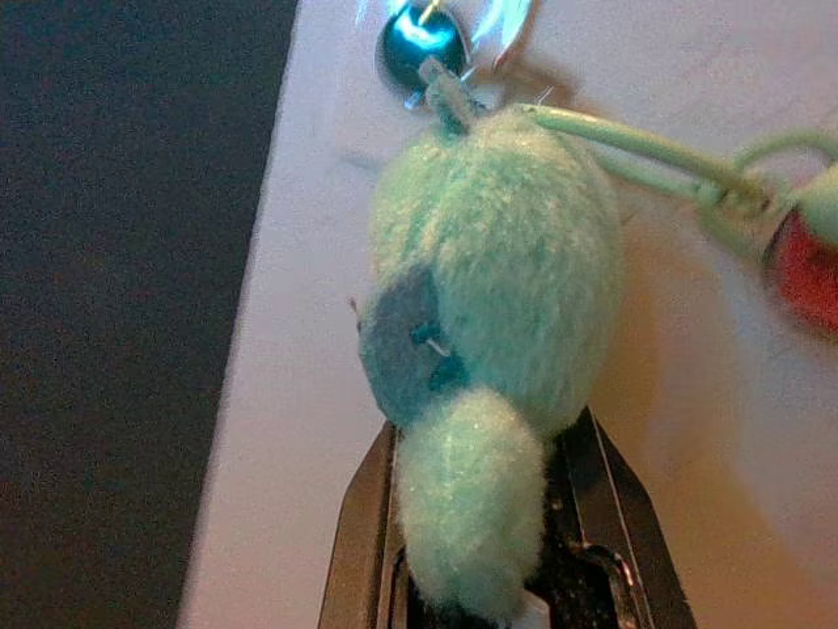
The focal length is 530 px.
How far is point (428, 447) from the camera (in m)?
0.068
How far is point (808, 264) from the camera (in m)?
0.079
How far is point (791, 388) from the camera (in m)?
0.088
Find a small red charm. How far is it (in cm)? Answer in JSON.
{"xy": [805, 262], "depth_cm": 7.9}
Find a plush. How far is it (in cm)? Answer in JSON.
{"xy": [492, 328], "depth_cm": 6.9}
